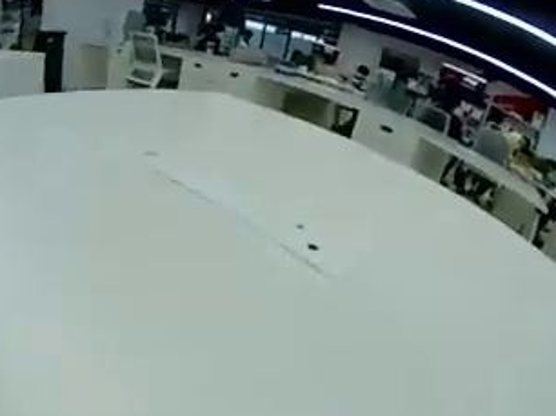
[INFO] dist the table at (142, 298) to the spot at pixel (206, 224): 11.0 centimetres.
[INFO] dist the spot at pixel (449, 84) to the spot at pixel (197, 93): 373.2 centimetres.
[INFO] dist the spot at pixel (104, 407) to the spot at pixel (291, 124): 78.2 centimetres.
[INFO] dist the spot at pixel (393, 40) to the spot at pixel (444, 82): 110.3 centimetres.
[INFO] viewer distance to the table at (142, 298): 19.7 centimetres.
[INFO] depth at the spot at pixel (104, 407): 12.7 centimetres.
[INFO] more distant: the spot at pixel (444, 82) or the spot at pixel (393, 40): The spot at pixel (393, 40).
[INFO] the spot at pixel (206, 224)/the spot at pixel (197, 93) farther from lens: The spot at pixel (197, 93).
